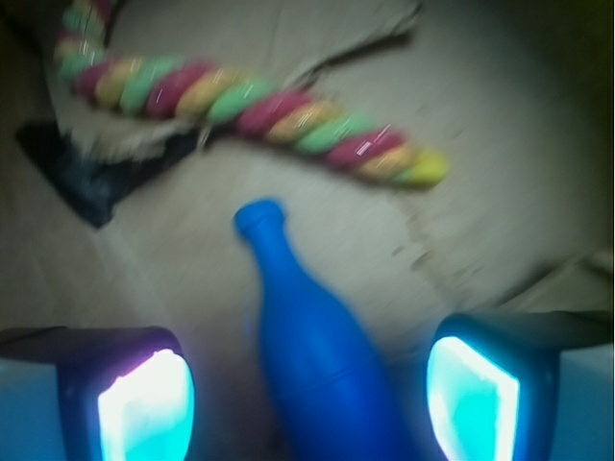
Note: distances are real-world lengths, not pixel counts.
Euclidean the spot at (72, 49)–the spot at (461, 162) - 0.15 m.
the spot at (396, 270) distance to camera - 0.11 m.
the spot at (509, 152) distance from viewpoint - 0.10 m.
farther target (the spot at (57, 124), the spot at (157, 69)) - The spot at (57, 124).
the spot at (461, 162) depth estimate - 0.11 m.
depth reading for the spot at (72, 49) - 0.11 m.
